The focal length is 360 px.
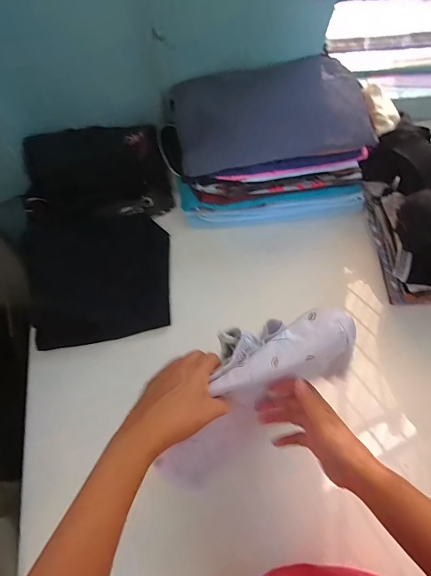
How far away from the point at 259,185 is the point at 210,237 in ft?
0.419

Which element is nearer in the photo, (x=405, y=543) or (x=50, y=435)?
(x=405, y=543)

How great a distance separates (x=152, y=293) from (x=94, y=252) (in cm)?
11.9

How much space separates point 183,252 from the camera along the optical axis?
0.645 m

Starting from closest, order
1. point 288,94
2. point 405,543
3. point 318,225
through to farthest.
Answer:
point 405,543, point 288,94, point 318,225

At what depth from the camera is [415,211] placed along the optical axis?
0.544 m

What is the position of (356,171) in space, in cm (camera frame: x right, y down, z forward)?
(24.3, -20.0, 61.5)

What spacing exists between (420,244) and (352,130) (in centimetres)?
20.7

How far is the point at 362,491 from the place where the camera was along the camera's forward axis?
36.3 cm

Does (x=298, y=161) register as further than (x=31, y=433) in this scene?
Yes

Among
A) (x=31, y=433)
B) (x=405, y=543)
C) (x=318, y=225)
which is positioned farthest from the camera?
(x=318, y=225)

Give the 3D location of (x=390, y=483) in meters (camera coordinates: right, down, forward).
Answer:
(0.169, 0.188, 0.346)

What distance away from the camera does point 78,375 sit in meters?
0.570

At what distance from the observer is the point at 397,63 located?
0.739m

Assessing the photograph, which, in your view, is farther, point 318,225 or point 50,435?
point 318,225

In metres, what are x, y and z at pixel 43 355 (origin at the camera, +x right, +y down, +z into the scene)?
(-0.267, 0.104, 0.554)

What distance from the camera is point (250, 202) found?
0.620m

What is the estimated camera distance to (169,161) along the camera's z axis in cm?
65.8

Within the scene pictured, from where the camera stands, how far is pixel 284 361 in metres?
0.378

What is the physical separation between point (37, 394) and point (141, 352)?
16.8 cm

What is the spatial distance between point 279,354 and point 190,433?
0.122m

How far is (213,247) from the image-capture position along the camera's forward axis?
66.2 centimetres

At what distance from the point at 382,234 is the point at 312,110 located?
24.4 centimetres
